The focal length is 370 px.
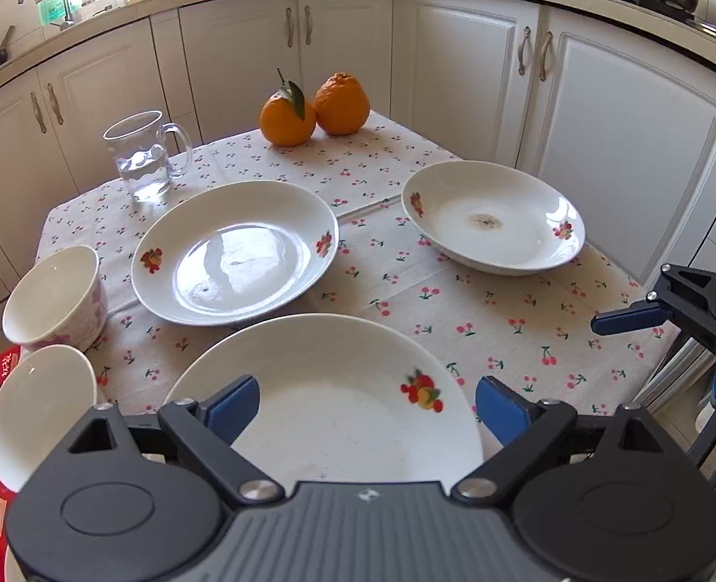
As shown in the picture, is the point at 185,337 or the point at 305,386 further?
the point at 185,337

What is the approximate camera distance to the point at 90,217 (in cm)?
38.6

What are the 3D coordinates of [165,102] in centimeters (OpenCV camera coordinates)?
(-59.0, -57.2, 91.8)

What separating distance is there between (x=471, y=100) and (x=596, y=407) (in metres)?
1.058

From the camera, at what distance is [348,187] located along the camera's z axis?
0.403m

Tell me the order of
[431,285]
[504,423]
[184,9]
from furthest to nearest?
[184,9]
[431,285]
[504,423]

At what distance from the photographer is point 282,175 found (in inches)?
16.82

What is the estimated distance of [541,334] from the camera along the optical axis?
0.849ft

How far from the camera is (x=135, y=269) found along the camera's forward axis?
0.268 metres

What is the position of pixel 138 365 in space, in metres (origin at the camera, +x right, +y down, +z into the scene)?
(-0.167, 0.057, 0.243)

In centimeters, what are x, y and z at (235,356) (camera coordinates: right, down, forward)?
(-7.6, 4.1, 22.0)

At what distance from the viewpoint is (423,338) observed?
10.22 inches

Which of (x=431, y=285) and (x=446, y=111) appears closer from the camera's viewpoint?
(x=431, y=285)

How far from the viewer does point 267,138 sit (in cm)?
47.3

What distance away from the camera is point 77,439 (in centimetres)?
6.5

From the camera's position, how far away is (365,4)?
101.0 cm

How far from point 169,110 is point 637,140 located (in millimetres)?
1278

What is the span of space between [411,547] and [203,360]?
0.196m

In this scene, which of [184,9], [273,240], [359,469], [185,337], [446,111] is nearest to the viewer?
[359,469]

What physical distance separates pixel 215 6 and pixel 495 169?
0.994 meters

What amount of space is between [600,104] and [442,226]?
693 mm

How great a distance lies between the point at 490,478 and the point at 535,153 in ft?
3.469

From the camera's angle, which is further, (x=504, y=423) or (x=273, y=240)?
(x=273, y=240)
